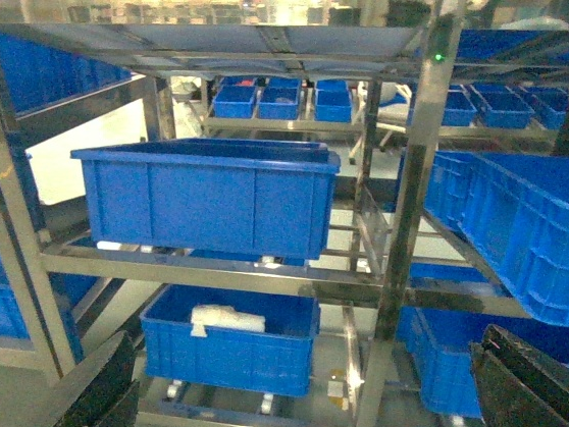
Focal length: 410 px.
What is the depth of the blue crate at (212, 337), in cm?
97.6
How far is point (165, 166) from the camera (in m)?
0.701
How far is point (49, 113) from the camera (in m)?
0.841
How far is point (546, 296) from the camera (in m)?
0.547
